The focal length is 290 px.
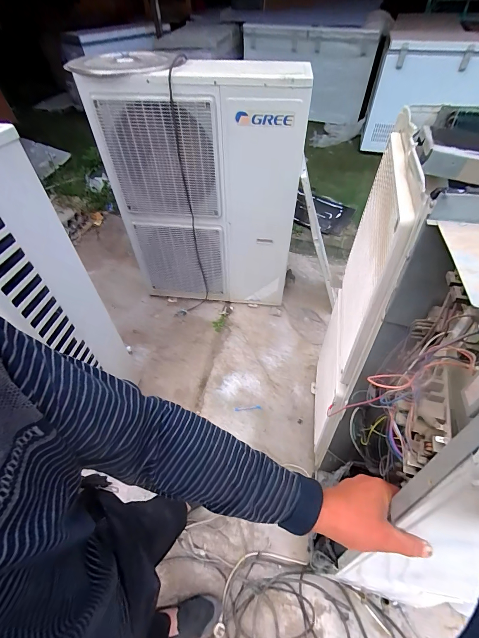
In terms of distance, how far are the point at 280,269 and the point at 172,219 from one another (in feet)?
2.33

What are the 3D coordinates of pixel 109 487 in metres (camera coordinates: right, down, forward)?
(-0.218, 0.282, 0.487)

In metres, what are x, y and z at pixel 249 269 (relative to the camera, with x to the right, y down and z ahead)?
(0.062, -0.320, 1.870)

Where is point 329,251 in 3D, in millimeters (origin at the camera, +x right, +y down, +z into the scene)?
(845, -628, 2723)

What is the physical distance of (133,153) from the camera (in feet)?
4.69

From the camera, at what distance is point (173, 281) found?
2055mm

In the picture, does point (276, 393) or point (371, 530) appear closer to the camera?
point (371, 530)

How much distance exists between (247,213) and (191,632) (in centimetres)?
178.6

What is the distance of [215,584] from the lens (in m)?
1.11

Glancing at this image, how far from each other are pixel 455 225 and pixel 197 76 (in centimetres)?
131.1

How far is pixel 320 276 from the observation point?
2.31 meters

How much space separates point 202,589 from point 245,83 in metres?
2.02

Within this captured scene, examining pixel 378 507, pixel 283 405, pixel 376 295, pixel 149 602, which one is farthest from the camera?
pixel 283 405

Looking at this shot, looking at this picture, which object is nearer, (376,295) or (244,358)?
(376,295)

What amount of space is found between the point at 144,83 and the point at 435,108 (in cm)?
114.2

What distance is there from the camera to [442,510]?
0.29m

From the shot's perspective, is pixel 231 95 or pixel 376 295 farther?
pixel 231 95

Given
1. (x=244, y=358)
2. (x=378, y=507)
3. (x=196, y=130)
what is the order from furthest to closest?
(x=244, y=358)
(x=196, y=130)
(x=378, y=507)

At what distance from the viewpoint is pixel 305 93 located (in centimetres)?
120.9

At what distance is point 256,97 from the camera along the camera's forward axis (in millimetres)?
1220

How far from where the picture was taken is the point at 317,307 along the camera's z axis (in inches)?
81.64

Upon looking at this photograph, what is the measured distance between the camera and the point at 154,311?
6.981 feet

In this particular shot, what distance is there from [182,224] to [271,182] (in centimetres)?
54.9
